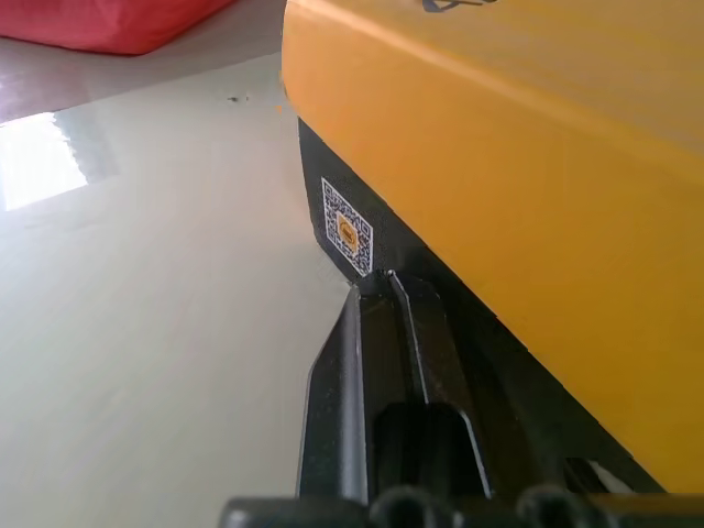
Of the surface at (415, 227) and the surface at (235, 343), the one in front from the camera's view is the surface at (415, 227).
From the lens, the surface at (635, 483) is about 6.4 cm away.
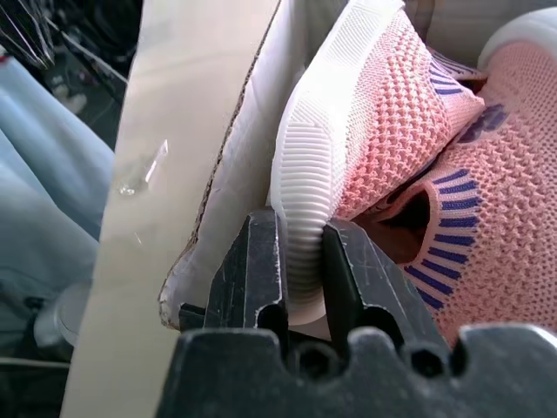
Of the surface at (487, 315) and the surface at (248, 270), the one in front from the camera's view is the surface at (248, 270).
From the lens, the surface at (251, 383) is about 5.1 cm away.
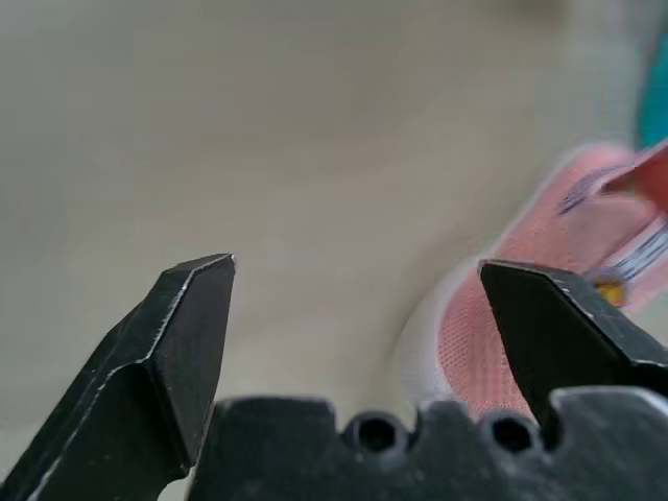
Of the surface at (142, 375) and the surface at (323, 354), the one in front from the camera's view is the surface at (142, 375).
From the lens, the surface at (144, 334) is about 6.3 cm away.
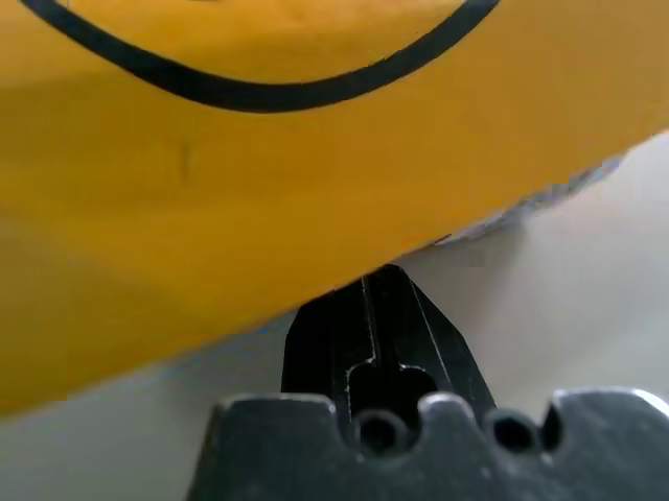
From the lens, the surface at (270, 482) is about 4.3 cm away.
